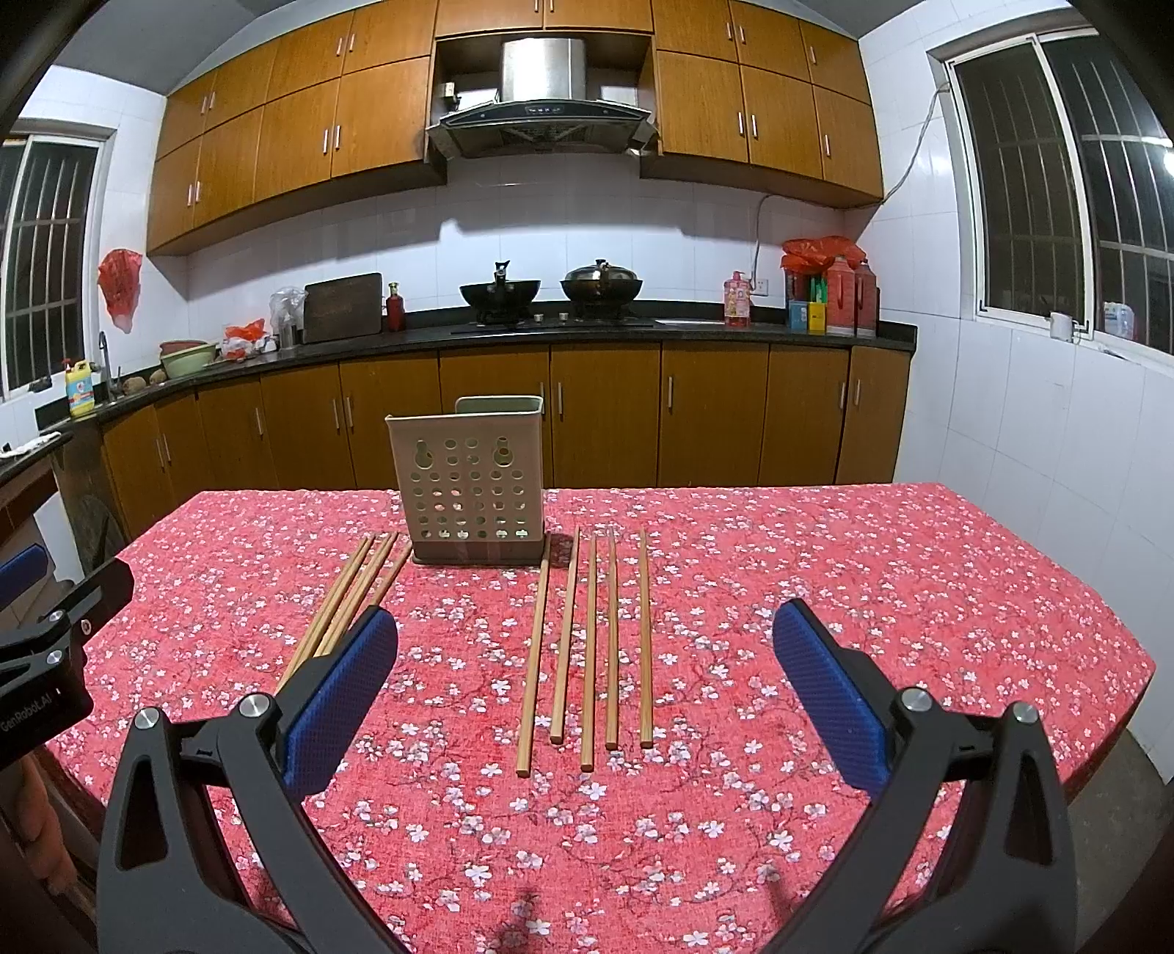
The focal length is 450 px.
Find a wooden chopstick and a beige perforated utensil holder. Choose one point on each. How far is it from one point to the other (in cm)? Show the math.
Wooden chopstick: pixel (544, 574), depth ≈ 38.5 cm
Beige perforated utensil holder: pixel (467, 468), depth ≈ 37.5 cm
Difference across the image ≈ 11.2 cm
Depth difference = 38.5 - 37.5 = 1.0 cm
Distance = √(difference across the image² + depth difference²) = √(11.2² + 1.0²) = 11.2 cm
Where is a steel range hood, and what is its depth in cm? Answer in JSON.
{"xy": [544, 111], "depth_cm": 126.0}
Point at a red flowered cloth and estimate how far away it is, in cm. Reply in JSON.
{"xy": [698, 839], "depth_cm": 16.6}
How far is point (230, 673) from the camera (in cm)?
24.1
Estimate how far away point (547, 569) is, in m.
0.395
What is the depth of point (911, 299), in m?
1.503
